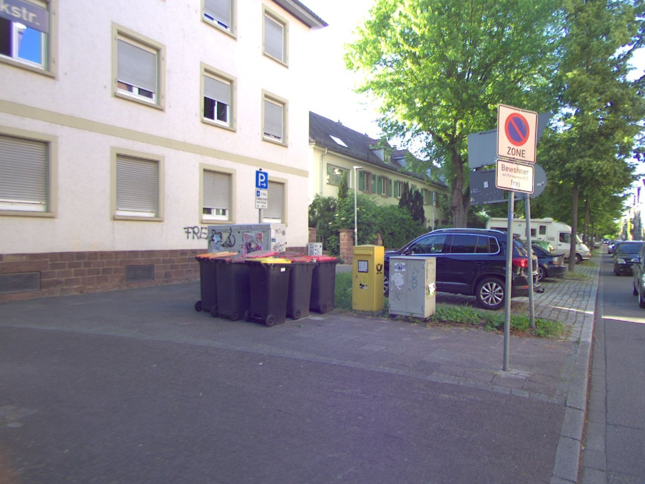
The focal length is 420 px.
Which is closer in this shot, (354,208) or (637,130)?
(637,130)

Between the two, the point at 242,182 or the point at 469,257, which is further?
the point at 242,182

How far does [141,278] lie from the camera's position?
11.6 m

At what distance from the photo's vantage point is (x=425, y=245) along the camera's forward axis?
1099 cm

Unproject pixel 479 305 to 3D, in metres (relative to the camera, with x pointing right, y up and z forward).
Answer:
(3.41, -1.33, 8.90)

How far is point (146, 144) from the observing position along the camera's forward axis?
1168cm

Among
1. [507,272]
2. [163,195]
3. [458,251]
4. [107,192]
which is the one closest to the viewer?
[507,272]

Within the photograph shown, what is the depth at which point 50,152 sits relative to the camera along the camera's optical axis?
9.82 metres

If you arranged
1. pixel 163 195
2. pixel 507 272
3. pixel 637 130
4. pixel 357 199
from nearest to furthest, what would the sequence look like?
pixel 507 272 < pixel 163 195 < pixel 637 130 < pixel 357 199

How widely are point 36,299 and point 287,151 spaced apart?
9.86 meters

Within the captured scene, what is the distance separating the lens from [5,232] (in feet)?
30.1

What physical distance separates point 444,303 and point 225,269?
13.8ft

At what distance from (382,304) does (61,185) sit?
7781 mm

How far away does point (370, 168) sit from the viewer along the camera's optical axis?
30.3 metres

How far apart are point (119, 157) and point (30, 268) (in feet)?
11.1

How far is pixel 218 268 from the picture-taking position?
7.49m

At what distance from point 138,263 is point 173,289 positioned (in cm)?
149

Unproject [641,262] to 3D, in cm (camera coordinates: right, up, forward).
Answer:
(844, -52, 1058)

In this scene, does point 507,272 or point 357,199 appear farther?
point 357,199

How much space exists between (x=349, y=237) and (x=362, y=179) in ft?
32.6

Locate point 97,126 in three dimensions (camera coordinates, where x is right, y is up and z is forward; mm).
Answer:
(-5484, 2721, 10655)

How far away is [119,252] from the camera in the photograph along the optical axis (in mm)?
11102

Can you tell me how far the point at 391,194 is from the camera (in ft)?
109
